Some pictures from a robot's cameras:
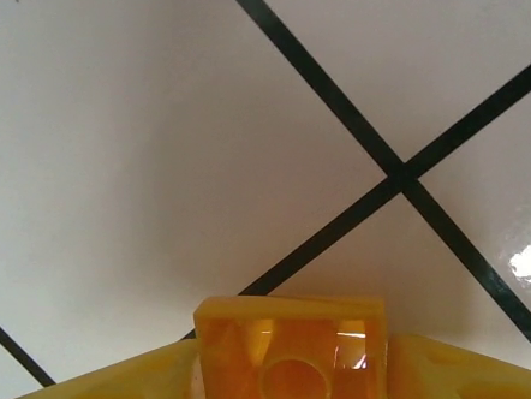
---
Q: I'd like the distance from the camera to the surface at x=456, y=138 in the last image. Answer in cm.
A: 8.6 cm
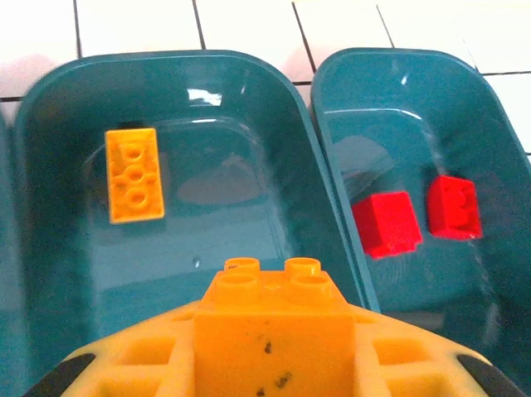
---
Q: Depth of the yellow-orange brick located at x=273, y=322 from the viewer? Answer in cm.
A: 5.3 cm
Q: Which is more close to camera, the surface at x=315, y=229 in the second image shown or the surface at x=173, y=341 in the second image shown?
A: the surface at x=173, y=341 in the second image shown
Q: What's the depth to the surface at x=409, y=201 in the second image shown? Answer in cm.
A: 24.1 cm
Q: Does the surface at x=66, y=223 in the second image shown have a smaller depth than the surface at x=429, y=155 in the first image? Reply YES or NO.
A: NO
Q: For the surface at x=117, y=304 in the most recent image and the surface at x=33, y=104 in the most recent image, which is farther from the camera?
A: the surface at x=117, y=304 in the most recent image
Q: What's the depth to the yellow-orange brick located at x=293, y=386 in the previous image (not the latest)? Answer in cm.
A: 8.3 cm
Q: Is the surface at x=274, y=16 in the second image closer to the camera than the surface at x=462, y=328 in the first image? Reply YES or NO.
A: NO
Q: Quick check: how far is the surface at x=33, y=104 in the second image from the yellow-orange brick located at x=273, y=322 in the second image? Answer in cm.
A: 18.6 cm
